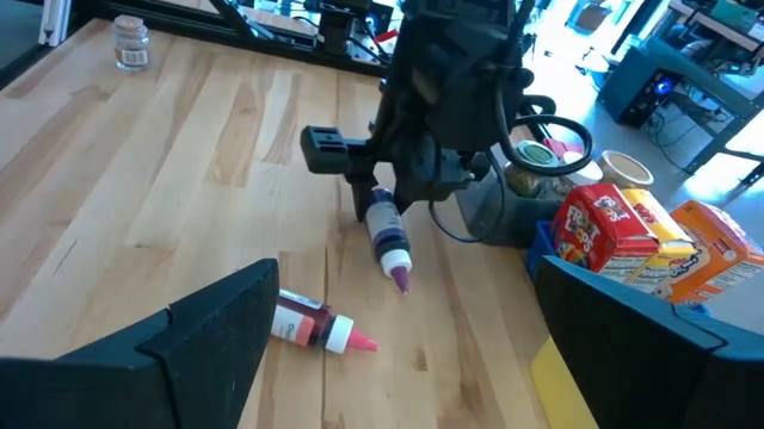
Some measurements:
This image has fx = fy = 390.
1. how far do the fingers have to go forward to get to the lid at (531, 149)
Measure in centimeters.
31.1 cm from the fingertips.
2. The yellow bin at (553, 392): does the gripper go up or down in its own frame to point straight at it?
For pointing at the yellow bin at (553, 392), the required vertical shift in the gripper's frame is down.
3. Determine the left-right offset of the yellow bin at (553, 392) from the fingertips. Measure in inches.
About 5.2 in right.
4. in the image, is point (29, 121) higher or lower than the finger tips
In the image, point (29, 121) appears higher than the finger tips.
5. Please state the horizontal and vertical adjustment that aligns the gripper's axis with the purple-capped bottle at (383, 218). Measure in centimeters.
Move 0.6 cm left and 7.7 cm down.
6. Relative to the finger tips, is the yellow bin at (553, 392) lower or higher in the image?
In the image, the yellow bin at (553, 392) appears lower than the finger tips.
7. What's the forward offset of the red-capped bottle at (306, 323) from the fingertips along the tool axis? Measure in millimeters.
Close to 146 mm.
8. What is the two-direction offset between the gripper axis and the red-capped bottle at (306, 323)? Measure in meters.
The gripper should go 0.065 m left and 0.122 m down.
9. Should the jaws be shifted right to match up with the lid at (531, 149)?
Yes
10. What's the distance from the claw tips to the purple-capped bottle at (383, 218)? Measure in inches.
Approximately 10.2 in.
